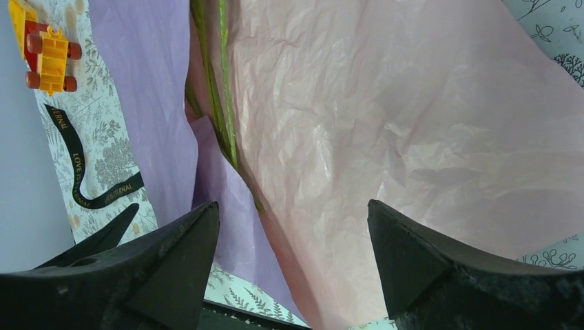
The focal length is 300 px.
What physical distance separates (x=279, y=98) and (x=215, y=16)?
4.47 inches

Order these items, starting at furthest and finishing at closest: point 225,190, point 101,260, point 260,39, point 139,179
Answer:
point 139,179
point 225,190
point 260,39
point 101,260

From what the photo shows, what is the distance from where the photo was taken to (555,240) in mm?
193

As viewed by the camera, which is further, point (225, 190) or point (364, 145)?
point (225, 190)

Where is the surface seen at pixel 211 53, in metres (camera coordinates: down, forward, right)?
(-0.121, 0.313, -0.088)

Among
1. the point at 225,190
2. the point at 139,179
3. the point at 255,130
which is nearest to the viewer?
the point at 255,130

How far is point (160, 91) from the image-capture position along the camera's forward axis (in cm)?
30.1

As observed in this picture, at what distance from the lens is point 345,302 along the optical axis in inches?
11.51

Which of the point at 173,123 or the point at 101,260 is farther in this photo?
the point at 173,123

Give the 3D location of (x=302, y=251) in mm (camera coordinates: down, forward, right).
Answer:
(86, 308, 8)

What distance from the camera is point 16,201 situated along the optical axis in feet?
2.201

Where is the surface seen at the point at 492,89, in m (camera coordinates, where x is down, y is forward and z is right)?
(-0.052, 0.195, 0.131)

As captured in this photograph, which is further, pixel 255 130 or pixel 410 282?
pixel 255 130

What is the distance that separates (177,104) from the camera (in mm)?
288

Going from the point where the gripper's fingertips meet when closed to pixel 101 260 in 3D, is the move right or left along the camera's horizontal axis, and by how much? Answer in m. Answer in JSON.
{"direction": "left", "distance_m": 0.048}

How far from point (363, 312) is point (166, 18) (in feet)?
1.068

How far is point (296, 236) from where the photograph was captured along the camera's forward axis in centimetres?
30.8

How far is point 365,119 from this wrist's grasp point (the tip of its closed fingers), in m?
0.126

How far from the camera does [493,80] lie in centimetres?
19.4

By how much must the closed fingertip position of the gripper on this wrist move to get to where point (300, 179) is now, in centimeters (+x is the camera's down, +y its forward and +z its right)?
(-0.7, 14.2, 0.6)

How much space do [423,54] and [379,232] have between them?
14.9cm

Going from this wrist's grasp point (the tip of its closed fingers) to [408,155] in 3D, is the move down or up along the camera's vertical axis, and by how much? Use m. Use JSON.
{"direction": "up", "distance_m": 0.029}

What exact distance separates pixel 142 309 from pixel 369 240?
215mm

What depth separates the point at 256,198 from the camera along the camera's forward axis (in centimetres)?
32.9

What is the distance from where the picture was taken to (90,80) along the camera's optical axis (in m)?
0.485

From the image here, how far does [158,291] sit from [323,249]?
225 mm

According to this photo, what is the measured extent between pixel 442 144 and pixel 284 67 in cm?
15.2
